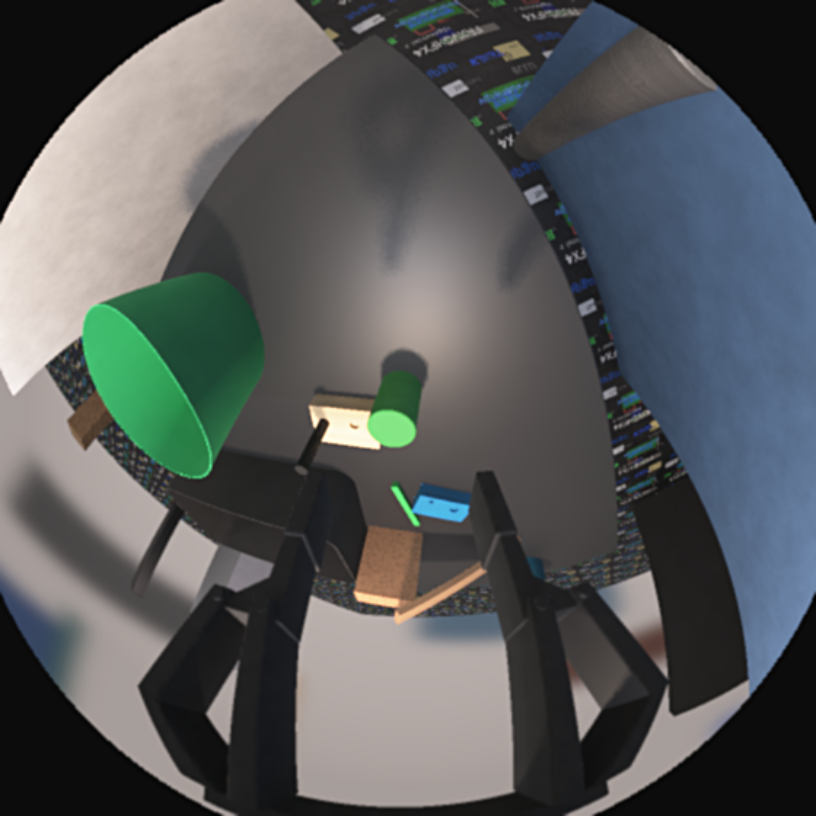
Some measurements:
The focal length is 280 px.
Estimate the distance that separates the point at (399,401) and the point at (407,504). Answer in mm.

212 mm

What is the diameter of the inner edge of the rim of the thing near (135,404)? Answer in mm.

185 mm

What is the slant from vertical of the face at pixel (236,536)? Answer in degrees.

0 degrees

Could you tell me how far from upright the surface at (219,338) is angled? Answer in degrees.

8 degrees

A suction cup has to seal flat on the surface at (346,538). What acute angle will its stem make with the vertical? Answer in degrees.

90 degrees

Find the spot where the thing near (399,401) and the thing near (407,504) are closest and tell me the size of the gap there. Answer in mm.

129 mm

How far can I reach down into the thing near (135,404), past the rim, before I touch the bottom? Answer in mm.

116 mm

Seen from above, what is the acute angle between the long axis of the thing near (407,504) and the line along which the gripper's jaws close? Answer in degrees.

71 degrees

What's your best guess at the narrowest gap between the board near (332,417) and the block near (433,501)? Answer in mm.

93 mm

